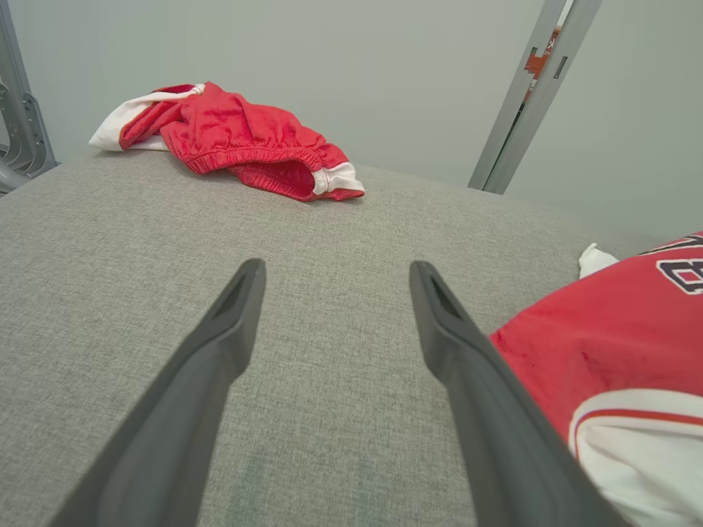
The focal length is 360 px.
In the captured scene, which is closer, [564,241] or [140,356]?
[140,356]

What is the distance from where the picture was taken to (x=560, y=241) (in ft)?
1.137

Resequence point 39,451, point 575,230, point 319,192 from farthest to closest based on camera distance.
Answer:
point 575,230 → point 319,192 → point 39,451

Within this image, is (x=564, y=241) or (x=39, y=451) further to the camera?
(x=564, y=241)

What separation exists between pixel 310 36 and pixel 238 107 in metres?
0.360

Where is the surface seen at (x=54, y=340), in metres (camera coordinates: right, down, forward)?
(-0.157, 0.041, 0.176)

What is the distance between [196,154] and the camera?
11.90 inches

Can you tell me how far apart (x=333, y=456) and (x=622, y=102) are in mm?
732

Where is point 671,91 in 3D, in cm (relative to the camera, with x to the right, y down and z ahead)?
(52.4, -28.1, 58.3)

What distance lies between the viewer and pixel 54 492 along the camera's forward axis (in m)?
0.131

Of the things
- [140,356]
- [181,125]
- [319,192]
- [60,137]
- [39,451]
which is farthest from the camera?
[60,137]

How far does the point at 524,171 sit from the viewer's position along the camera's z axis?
0.698 metres

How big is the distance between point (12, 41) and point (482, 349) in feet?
3.365

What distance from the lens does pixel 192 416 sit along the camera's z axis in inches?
2.50

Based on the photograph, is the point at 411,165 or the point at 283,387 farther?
the point at 411,165

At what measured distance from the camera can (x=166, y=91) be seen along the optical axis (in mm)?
378

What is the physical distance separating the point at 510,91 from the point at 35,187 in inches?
26.74

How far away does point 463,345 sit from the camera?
77mm

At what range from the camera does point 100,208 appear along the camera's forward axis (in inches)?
10.40

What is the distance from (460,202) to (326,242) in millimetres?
179

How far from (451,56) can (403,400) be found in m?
0.594

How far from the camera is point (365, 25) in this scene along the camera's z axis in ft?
1.881

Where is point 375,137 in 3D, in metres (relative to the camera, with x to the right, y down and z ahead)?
(0.047, -0.245, 0.688)
